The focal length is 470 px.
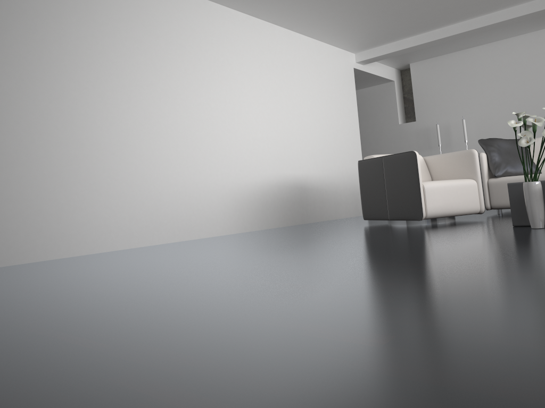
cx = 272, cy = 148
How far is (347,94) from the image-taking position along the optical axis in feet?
23.0

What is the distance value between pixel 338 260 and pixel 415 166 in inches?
81.3

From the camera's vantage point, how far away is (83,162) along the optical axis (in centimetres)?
373

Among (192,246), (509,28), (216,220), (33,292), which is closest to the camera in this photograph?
(33,292)

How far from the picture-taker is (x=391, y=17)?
19.4ft

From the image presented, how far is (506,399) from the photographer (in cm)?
68

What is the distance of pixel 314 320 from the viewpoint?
3.93 feet

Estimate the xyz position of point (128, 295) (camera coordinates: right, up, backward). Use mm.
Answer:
(-543, -554, -1760)

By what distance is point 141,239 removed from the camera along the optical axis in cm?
404

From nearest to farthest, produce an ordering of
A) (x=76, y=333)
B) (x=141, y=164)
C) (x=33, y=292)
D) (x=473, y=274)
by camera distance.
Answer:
1. (x=76, y=333)
2. (x=473, y=274)
3. (x=33, y=292)
4. (x=141, y=164)

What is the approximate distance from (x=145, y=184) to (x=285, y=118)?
2.20 meters

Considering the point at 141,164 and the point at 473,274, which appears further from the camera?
the point at 141,164

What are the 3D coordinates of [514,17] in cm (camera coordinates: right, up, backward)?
(302, 163, -584)

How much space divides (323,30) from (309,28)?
21 centimetres

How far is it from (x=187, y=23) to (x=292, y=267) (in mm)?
3319

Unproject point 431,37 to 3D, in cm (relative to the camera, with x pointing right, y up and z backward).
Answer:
(222, 153, -653)

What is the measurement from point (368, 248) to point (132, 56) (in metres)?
2.74

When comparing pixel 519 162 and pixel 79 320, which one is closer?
pixel 79 320

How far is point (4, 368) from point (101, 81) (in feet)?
10.6

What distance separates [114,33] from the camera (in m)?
4.10

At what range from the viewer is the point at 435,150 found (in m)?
7.79

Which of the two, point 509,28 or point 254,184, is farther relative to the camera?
point 509,28

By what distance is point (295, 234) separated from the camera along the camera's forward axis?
423 centimetres
